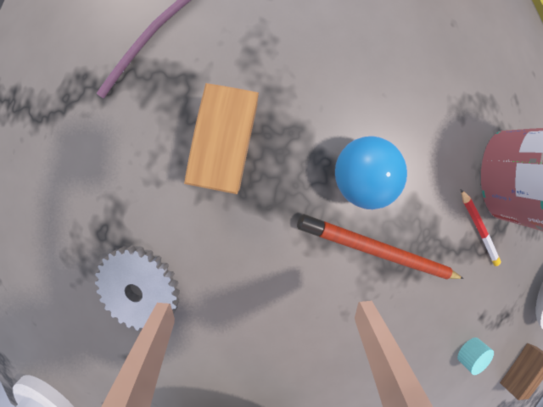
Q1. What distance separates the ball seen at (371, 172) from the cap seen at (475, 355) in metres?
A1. ~0.213 m.

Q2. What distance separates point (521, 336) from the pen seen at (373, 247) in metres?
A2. ~0.280 m.

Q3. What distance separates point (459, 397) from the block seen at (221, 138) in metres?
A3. ~0.362 m.

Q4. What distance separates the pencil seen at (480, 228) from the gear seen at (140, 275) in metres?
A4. ~0.243 m.

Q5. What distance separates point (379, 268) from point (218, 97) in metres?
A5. ~0.144 m.

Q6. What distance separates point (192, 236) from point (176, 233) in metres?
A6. ~0.010 m.

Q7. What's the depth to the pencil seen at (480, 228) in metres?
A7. ~0.168 m.

